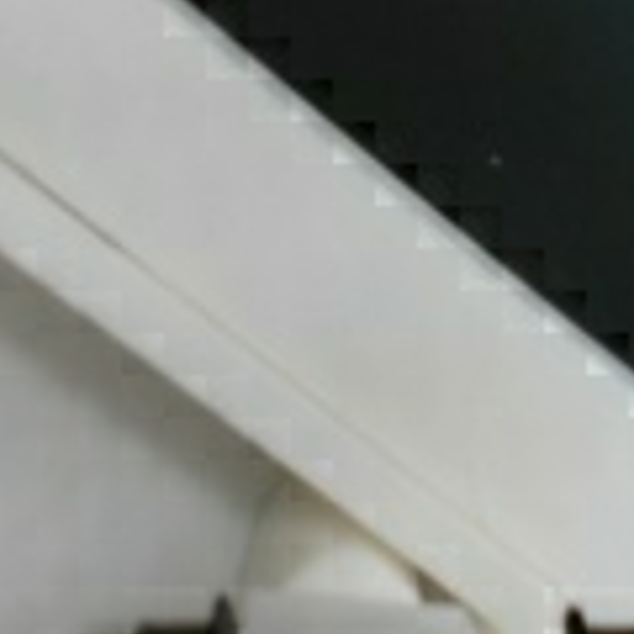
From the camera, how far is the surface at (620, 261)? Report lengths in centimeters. 15.4 cm
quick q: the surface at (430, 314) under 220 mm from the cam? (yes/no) Yes
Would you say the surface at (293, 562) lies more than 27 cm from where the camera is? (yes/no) No
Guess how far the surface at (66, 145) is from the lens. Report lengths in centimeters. 12.0 cm
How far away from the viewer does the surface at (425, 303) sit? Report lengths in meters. 0.125 m
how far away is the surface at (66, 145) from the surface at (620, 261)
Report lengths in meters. 0.099 m
